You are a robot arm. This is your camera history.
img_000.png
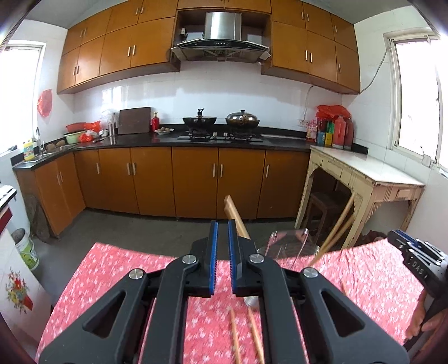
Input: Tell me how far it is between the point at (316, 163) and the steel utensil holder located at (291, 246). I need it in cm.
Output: 109
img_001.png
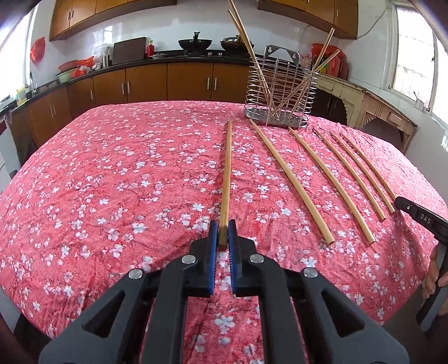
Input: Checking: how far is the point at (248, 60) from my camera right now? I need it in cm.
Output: 114
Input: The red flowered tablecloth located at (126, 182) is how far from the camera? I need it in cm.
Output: 16
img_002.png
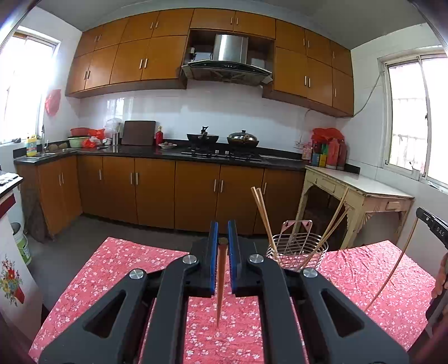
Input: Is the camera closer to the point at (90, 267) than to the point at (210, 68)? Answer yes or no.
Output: yes
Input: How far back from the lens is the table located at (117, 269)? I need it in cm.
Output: 33
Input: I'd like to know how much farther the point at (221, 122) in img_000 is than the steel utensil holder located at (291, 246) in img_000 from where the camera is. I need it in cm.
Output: 145
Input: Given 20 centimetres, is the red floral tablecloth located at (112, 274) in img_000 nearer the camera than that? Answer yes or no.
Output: no
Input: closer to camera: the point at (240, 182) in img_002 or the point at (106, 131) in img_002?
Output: point at (240, 182) in img_002
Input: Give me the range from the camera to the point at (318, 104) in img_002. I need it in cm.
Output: 155
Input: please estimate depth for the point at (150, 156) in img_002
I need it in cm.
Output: 135
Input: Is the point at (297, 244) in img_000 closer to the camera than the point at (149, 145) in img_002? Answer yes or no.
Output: yes
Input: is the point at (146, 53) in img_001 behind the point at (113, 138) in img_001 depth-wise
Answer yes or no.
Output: yes
